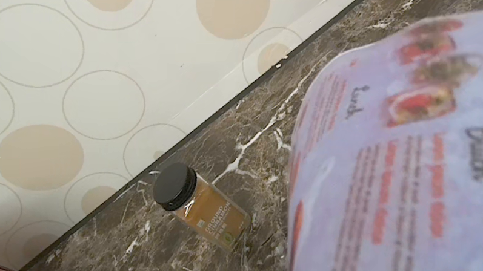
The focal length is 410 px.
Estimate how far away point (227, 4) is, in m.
0.56
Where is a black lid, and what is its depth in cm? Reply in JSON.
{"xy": [173, 190], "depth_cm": 37.7}
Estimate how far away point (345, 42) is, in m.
0.55
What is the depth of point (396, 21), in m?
0.52
